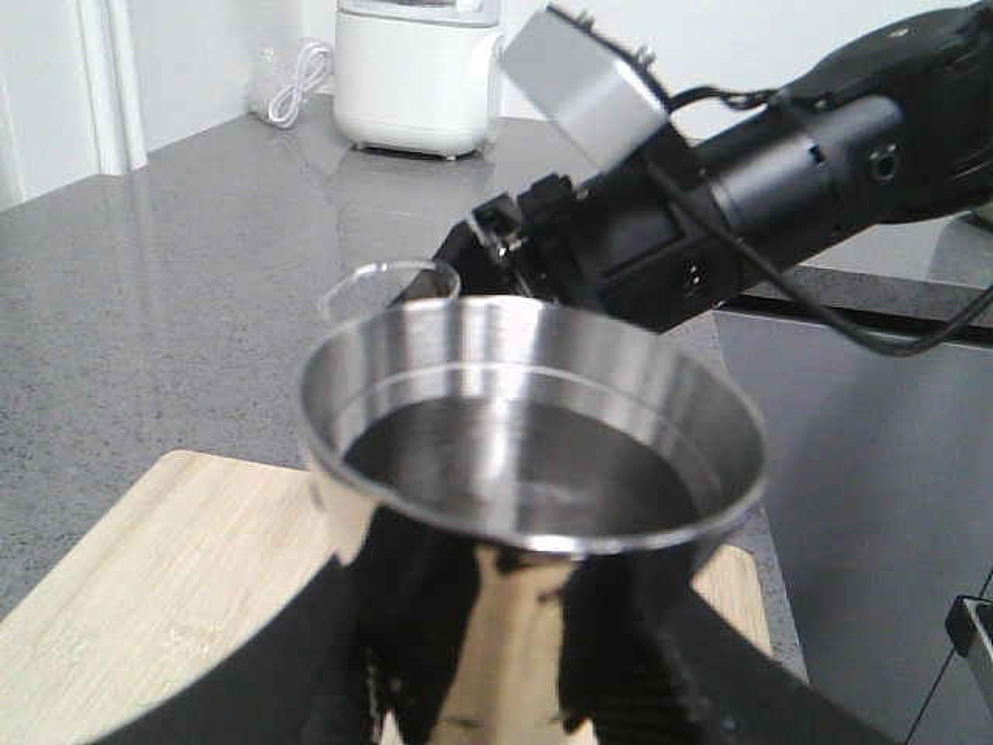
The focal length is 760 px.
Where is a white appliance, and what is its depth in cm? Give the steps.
Location: (415, 62)
Opposite edges: (335, 79), (498, 79)
Span in the image = 498 − 335 = 163 px
Actual span ≈ 20.5 cm
Depth = focal length × actual span ÷ span in the image = 760 × 20.5 ÷ 163 = 95.6 cm
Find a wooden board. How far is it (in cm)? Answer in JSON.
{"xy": [211, 542], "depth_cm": 31.8}
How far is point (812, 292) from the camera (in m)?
0.773
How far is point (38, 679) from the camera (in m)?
0.255
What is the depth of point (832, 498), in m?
0.875
